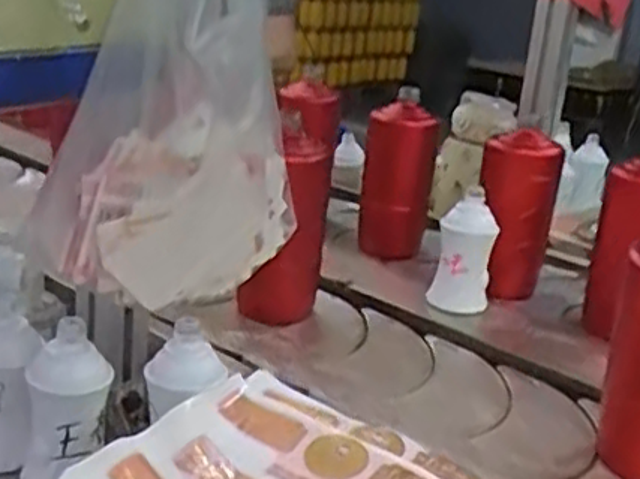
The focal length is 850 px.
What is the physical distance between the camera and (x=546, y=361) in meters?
0.759

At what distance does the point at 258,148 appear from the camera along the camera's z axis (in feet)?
1.787

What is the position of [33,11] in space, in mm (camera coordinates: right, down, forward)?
(-156, -125, 461)

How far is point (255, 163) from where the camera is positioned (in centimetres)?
54.6

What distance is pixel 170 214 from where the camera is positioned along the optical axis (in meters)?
0.526

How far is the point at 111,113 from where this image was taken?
1.653ft

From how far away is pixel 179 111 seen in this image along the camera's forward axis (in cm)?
53.1

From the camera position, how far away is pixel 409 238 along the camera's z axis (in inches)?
39.25

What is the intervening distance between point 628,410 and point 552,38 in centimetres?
58.8

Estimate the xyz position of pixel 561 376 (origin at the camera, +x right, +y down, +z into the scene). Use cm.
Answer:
(20.6, 11.7, 73.4)

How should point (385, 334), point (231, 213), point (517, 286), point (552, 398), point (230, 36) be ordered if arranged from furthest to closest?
point (517, 286)
point (385, 334)
point (552, 398)
point (231, 213)
point (230, 36)

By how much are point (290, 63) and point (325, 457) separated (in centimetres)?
151.3

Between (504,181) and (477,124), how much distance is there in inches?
11.29

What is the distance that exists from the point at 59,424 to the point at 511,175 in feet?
1.778

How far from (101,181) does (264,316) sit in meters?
0.324

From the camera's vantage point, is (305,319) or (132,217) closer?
(132,217)

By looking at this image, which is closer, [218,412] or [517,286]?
[218,412]

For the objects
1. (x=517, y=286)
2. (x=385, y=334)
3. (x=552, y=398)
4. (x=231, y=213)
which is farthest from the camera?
(x=517, y=286)

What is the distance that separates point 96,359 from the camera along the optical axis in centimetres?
54.1

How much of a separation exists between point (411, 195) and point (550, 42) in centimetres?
27.3

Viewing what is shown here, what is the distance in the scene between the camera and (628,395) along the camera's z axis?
1.986 feet

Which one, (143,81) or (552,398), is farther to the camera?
(552,398)

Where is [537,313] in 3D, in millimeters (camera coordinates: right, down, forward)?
(233, 80, 921)
